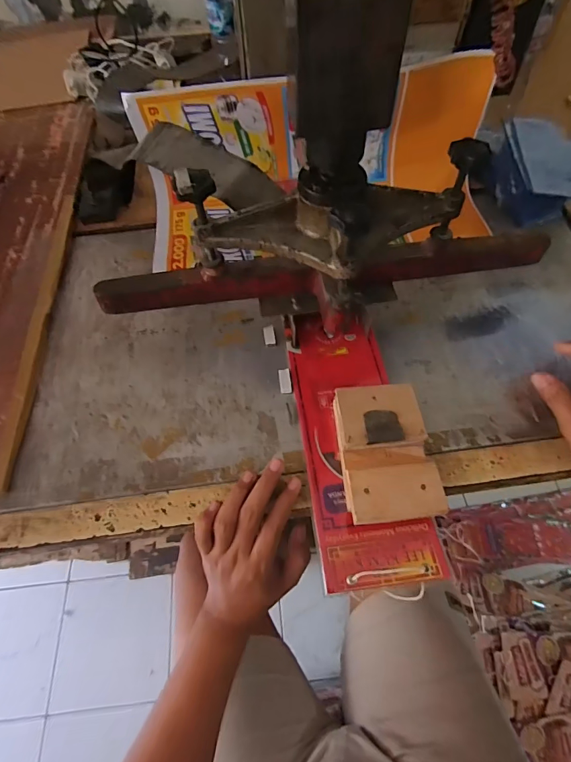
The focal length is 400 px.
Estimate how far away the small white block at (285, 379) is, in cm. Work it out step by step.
Opposite edges: (283, 369), (286, 394)
Physical size ≈ 2.8 cm
Size in the image = sqrt((286 - 283)^2 + (394 - 369)^2) = 25 px
Depth = focal length * physical size / size in the image = 400 * 2.8 / 25 = 44.8 cm
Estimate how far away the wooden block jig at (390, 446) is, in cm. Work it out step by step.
Opposite edges: (378, 385), (397, 522)
Physical size ≈ 13.0 cm
Size in the image = sqrt((397 - 378)^2 + (522 - 385)^2) = 138 px
Depth = focal length * physical size / size in the image = 400 * 13.0 / 138 = 37.7 cm
